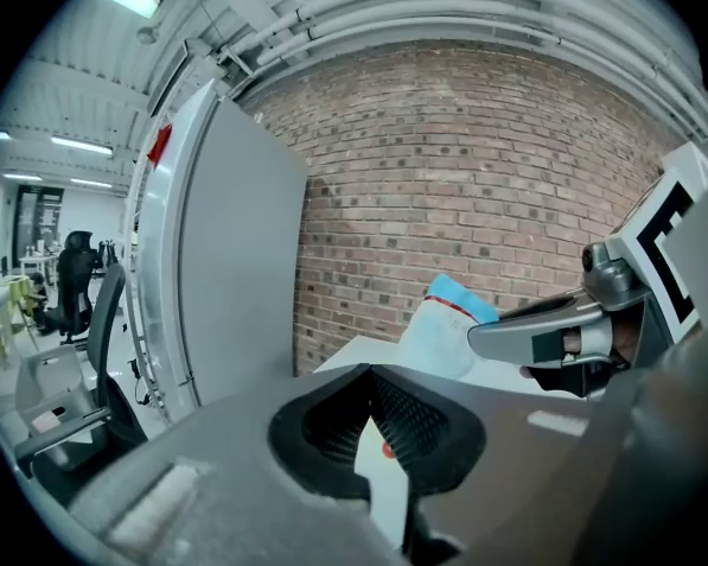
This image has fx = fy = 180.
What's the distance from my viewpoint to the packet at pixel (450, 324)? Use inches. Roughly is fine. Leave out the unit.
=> 6
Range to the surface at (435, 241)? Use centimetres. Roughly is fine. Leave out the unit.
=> 63
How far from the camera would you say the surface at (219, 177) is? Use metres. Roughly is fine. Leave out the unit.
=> 0.39
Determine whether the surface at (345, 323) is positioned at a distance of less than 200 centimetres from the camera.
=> yes
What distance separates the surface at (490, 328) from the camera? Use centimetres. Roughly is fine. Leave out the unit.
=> 11
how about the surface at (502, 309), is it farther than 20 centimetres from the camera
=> yes
